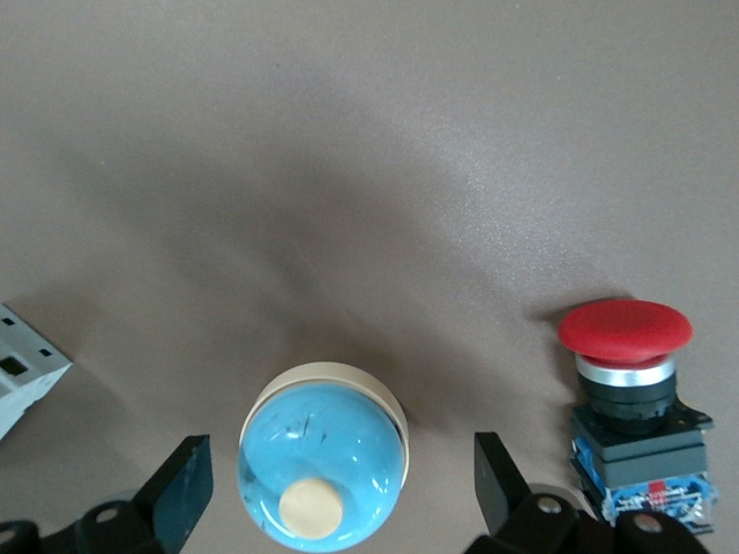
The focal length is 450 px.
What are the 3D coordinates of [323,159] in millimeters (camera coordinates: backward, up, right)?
(-156, 42, -17)

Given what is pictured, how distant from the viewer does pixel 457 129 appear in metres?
0.153

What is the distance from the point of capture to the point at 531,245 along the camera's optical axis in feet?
0.523

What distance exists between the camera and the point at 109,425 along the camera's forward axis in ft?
0.584

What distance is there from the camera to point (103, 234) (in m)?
0.164

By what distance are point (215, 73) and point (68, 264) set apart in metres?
0.090

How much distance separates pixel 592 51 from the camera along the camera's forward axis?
14.7 cm

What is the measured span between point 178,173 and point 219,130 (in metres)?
0.022

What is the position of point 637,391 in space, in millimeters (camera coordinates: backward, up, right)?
(-136, -35, 82)

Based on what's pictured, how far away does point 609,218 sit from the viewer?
15.7 centimetres

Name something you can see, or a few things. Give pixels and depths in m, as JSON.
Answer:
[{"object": "red push button", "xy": [629, 404], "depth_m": 0.139}]

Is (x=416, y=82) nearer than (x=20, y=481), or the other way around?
(x=416, y=82)

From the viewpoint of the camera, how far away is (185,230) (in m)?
0.162

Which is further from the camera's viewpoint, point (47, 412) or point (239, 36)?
point (47, 412)

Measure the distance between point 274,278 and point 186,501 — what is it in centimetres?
7.6

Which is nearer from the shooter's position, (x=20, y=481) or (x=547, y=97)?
(x=547, y=97)

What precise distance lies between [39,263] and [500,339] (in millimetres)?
175

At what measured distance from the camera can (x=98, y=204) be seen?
162mm
